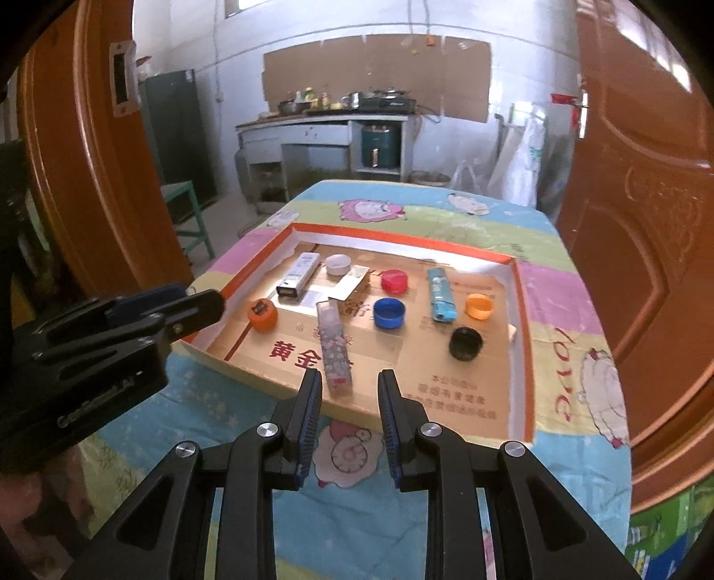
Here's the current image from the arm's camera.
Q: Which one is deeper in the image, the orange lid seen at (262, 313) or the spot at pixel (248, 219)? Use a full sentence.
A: Comparing how far the spot at pixel (248, 219) and the orange lid seen at (262, 313) are from the camera, the farther is the spot at pixel (248, 219).
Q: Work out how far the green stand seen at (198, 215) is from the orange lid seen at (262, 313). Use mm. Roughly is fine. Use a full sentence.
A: The distance separating the green stand seen at (198, 215) and the orange lid seen at (262, 313) is roughly 1544 millimetres.
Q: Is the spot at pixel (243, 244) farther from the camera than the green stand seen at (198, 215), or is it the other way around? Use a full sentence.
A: Of the spot at pixel (243, 244) and the green stand seen at (198, 215), the more remote from the camera is the green stand seen at (198, 215).
